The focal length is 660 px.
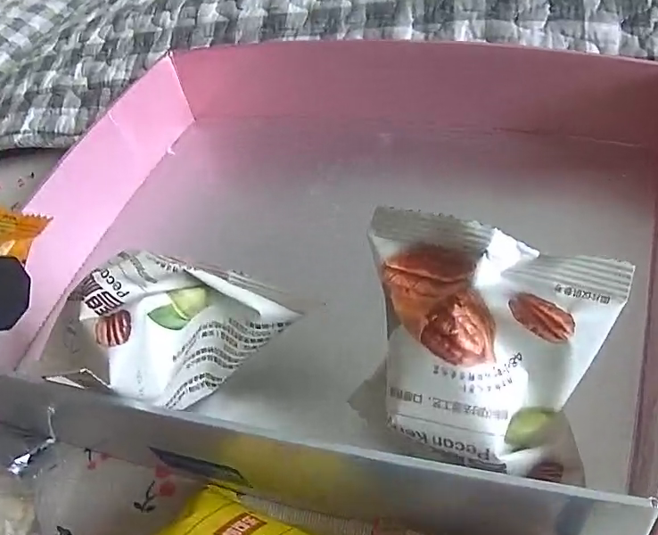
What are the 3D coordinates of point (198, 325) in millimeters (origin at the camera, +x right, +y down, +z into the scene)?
(-39, 16, 196)

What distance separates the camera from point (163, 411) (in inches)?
6.63

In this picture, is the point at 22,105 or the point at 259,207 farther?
the point at 22,105

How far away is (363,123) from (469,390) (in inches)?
7.77

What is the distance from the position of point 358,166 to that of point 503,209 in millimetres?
72

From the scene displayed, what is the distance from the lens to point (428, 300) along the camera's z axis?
159 mm

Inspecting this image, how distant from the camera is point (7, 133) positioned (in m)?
0.407

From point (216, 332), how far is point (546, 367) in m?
0.100

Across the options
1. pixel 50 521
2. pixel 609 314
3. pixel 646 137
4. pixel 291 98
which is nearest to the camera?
pixel 609 314

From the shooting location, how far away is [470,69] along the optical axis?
0.280 meters

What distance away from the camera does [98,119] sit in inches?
11.83

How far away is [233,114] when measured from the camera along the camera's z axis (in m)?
0.350

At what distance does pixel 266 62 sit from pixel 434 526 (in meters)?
0.240

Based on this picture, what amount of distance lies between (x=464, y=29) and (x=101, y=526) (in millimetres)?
265

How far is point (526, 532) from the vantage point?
143 mm

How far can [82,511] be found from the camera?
206 mm

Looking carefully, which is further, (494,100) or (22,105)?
(22,105)

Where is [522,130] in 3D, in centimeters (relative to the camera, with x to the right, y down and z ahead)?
(8.5, -6.4, 28.9)

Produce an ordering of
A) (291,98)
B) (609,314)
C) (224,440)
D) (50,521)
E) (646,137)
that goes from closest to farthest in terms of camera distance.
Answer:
1. (609,314)
2. (224,440)
3. (50,521)
4. (646,137)
5. (291,98)

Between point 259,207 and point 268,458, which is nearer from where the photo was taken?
point 268,458

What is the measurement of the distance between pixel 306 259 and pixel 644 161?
0.486ft

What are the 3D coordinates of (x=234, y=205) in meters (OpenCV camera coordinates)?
(-0.043, -0.029, 0.298)

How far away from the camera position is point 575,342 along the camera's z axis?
14.6cm
